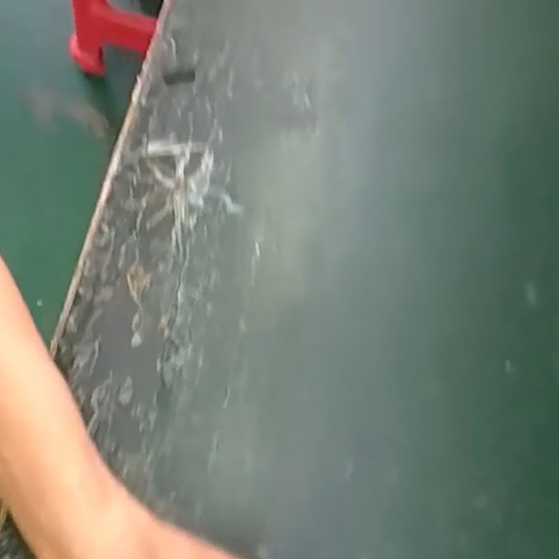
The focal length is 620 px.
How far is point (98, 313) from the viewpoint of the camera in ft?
1.154

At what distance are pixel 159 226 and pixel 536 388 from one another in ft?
0.773

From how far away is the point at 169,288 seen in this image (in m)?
0.366

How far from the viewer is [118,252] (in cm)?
37.0

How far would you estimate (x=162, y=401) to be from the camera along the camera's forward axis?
336mm

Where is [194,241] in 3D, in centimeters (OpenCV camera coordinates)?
(-5.5, -2.3, 37.8)

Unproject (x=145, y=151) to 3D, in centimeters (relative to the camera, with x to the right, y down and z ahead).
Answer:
(-9.1, -8.4, 40.0)

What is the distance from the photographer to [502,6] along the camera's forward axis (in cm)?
48.2

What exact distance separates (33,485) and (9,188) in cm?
168.2

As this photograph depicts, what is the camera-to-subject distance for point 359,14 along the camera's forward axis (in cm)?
46.7

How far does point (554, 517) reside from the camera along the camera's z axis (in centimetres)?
32.9

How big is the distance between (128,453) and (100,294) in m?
0.095

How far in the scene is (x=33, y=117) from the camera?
168.7 cm

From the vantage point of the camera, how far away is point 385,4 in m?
0.473

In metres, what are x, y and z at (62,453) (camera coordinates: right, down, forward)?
(-0.091, 0.072, 0.244)

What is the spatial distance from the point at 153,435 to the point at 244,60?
0.266 m

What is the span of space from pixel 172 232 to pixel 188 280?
3.4 centimetres
